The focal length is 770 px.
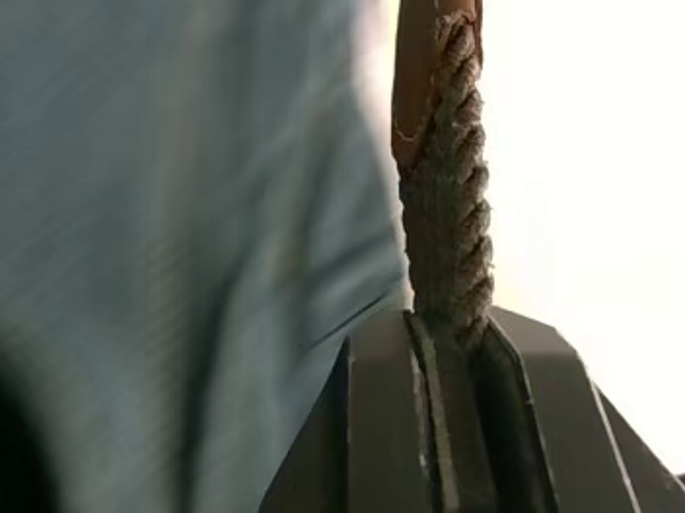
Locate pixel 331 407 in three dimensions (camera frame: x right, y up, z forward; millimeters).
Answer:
(-1, -14, 71)

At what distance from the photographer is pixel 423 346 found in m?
0.077

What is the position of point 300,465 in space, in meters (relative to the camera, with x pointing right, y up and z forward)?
(-0.004, -0.018, 0.066)

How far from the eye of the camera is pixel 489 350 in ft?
0.248

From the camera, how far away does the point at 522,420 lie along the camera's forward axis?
66 millimetres

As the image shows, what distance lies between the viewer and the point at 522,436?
65 mm

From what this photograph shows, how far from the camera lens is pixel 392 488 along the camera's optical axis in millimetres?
60

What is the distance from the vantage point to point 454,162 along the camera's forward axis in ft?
0.274

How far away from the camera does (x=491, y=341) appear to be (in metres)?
0.076

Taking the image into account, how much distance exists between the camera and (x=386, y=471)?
62mm

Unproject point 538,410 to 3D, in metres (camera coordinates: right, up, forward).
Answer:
(0.017, -0.014, 0.065)

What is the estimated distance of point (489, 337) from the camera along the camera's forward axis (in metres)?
0.077
